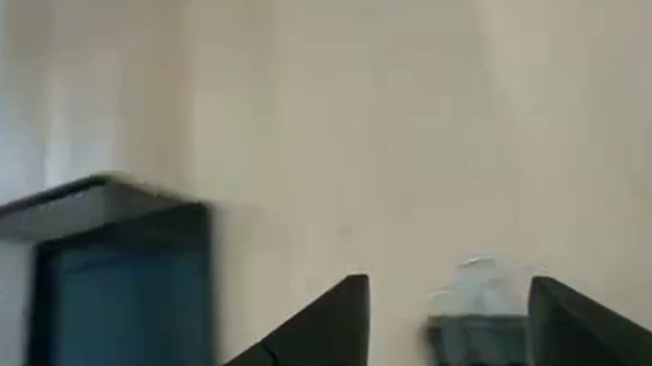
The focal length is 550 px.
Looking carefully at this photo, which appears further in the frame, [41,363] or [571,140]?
[41,363]

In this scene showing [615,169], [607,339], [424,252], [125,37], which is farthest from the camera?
[125,37]

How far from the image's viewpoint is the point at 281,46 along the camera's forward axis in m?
0.250

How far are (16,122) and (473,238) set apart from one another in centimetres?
26.6

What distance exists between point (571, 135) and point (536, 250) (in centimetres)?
4.1

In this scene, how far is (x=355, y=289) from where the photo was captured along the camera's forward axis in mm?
97

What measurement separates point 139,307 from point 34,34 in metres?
0.187

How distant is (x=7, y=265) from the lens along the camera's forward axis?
270 mm

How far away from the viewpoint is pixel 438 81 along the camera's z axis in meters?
0.209

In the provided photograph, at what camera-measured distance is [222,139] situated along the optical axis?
9.91 inches

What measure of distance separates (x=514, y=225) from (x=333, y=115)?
0.087 meters

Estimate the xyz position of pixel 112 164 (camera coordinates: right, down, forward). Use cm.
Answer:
(-10.3, -0.9, 28.0)

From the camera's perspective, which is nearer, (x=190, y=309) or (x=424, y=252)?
(x=424, y=252)

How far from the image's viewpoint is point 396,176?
20.6 centimetres

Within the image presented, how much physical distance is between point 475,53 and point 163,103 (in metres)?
0.151

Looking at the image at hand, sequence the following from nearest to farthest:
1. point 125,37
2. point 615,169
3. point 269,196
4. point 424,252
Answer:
point 615,169, point 424,252, point 269,196, point 125,37

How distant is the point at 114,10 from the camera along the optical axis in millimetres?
311

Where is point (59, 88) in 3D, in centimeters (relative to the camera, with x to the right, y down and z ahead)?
(-14.1, -5.0, 31.4)

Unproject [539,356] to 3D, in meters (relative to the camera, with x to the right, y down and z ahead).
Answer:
(0.036, 0.030, 0.088)

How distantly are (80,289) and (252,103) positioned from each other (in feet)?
0.391

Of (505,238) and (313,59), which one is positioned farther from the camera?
(313,59)

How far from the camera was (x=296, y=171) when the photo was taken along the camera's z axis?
228mm

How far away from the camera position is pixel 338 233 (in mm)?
212
